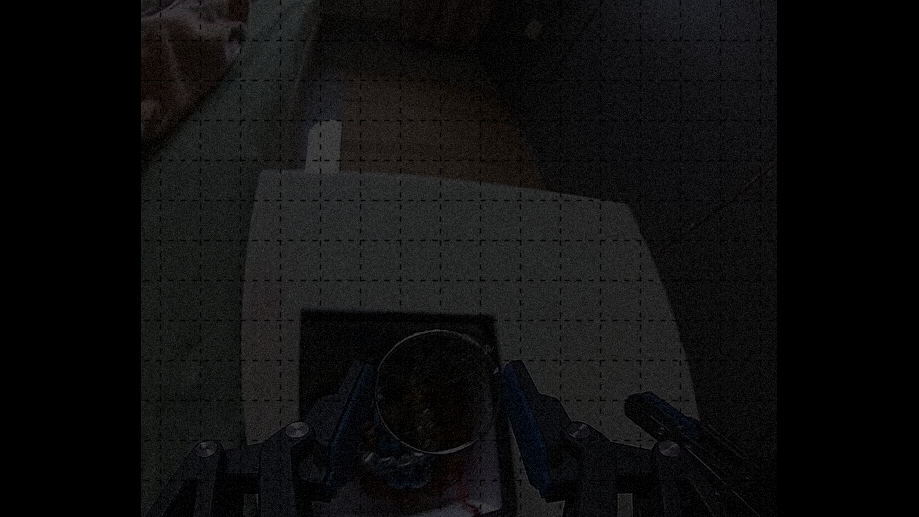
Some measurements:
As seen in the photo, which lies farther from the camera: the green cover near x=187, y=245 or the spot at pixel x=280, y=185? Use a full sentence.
Between the green cover near x=187, y=245 and the spot at pixel x=280, y=185, the more distant from the lens is the spot at pixel x=280, y=185.
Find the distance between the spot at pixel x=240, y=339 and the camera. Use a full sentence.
From the lens, the spot at pixel x=240, y=339 is about 168 mm away.
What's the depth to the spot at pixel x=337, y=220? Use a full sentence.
In camera coordinates, the spot at pixel x=337, y=220 has a depth of 233 mm.
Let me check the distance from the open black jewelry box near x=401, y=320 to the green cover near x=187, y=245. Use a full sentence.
The open black jewelry box near x=401, y=320 and the green cover near x=187, y=245 sit about 177 mm from each other.
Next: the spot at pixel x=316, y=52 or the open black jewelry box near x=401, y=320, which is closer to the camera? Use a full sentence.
Of the spot at pixel x=316, y=52 and the open black jewelry box near x=401, y=320, the shallower in depth is the open black jewelry box near x=401, y=320.
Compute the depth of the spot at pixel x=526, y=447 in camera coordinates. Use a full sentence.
Looking through the camera, the spot at pixel x=526, y=447 is about 81 mm away.
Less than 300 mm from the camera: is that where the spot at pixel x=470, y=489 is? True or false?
true
